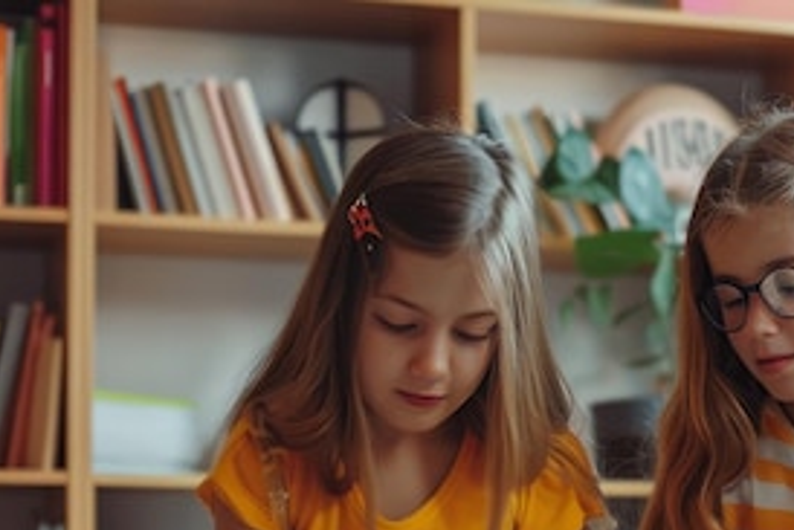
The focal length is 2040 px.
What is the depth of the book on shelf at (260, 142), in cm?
316.2
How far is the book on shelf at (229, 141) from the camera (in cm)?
315.4
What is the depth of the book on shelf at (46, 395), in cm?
303.9
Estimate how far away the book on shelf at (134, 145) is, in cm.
312.9
